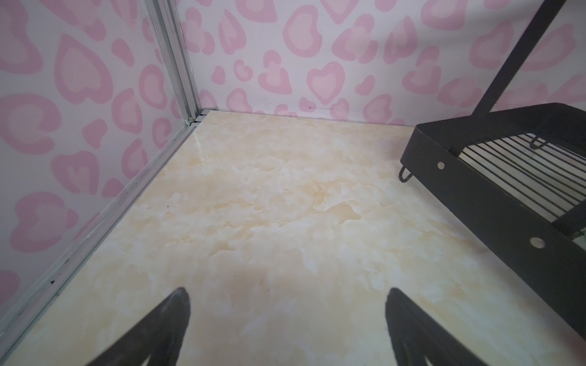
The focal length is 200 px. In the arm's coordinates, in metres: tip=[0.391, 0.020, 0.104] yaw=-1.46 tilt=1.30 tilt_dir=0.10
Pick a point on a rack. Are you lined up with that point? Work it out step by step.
Rack: at (475, 190)
Where the gripper would land if lowered straight down: (282, 349)
Error right in the image ≈ 0.186 m
Error up in the image ≈ 0.105 m
Image right, in the arm's axes = (cos(yaw), sin(yaw)) = (cos(-1.46), sin(-1.46)) = (0.111, -0.994)
Image up, in the arm's axes = (-sin(yaw), cos(yaw)) = (0.994, 0.111)
Move = error right × image right + error up × image up = 0.186 × (0.111, -0.994) + 0.105 × (0.994, 0.111) = (0.125, -0.173) m
Goal = tip + move = (0.391, 0.020) + (0.125, -0.173) = (0.516, -0.153) m
Length of the move = √(0.125² + (-0.173)²) = 0.213 m
Lined up (within 0.02 m)? 0.213 ≥ 0.02, so no
